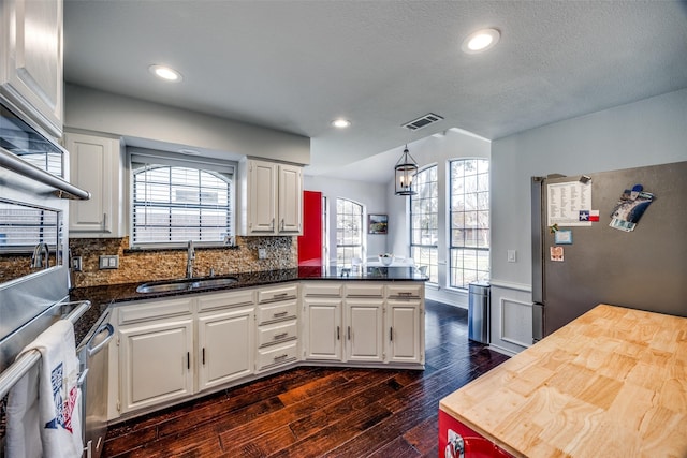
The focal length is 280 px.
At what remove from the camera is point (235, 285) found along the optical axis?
234 centimetres

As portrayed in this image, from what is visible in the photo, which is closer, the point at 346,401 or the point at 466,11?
the point at 466,11

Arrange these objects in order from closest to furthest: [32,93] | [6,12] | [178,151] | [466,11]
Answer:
1. [6,12]
2. [32,93]
3. [466,11]
4. [178,151]

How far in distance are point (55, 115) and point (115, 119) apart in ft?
4.64

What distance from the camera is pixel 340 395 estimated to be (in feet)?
7.53

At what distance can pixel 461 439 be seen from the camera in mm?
719

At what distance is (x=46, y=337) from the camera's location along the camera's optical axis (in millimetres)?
775

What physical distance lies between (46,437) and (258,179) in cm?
239

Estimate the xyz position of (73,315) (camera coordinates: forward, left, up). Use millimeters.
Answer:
(1016, 995, -320)

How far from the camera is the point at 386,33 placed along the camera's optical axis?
4.97 ft

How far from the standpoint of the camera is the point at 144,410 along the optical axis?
2029 mm

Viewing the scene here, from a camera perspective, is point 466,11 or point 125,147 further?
point 125,147

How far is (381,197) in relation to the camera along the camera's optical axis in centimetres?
734

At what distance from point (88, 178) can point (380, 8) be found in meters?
2.33

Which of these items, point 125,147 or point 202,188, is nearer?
point 125,147

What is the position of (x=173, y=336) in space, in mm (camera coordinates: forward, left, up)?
(2084, 1287, -812)

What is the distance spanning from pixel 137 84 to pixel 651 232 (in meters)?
3.49

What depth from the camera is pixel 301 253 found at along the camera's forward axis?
4809 millimetres

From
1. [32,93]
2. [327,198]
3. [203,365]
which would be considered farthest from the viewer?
[327,198]

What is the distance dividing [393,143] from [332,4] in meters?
2.18

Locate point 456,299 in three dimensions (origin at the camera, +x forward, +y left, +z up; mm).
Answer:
(5320, -2186, -1368)

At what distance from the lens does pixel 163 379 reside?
2.05 metres

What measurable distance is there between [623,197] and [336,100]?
6.74 feet
